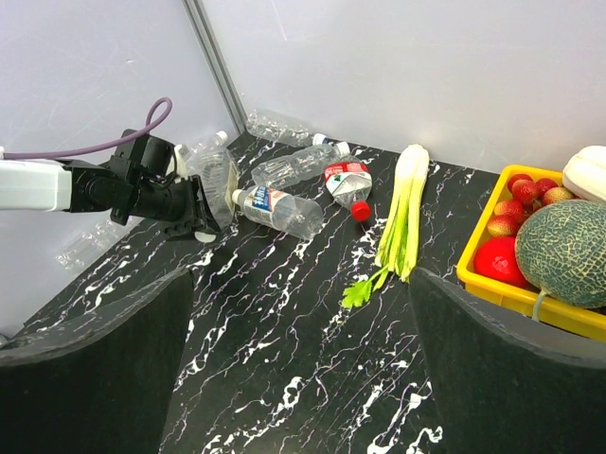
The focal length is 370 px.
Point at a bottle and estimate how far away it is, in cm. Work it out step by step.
Location: (294, 215)
Edge pixels: (271, 227), (283, 192)
Span in the image = sqrt((283 - 271)^2 + (227 - 192)^2) = 37 px
Physical span ≈ 7.0 cm
Distance = focal length * physical span / span in the image = 370 * 7.0 / 37 = 70.0 cm
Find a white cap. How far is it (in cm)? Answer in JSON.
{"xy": [344, 147], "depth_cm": 78.0}
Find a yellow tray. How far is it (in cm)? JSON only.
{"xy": [578, 321], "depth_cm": 43.3}
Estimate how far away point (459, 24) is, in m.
0.54
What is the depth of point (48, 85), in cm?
66.2
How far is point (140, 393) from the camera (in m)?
0.10
